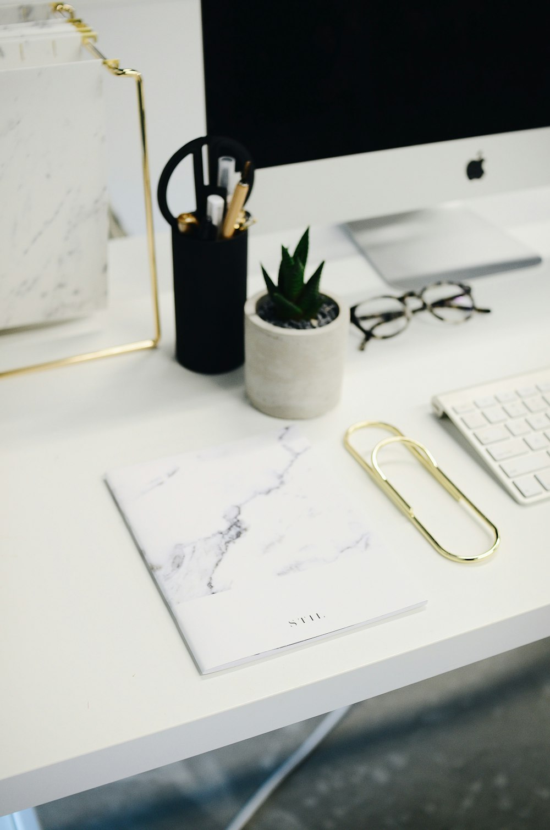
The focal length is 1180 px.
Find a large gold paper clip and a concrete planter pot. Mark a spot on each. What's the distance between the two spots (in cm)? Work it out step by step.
Large gold paper clip: pixel (430, 469), depth ≈ 84.7 cm
Concrete planter pot: pixel (292, 364), depth ≈ 86.0 cm
Difference in the image plane ≈ 12.5 cm
Depth difference = 86.0 - 84.7 = 1.3 cm
Straight-line distance = √(difference in the image plane² + depth difference²) = √(12.5² + 1.3²) = 12.6 cm
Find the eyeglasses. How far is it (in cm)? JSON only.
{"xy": [403, 310], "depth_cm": 101.9}
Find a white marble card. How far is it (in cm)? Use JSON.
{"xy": [256, 548], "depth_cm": 78.0}
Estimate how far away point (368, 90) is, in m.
0.957
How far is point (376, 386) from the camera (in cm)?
93.3
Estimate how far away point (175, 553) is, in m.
0.774
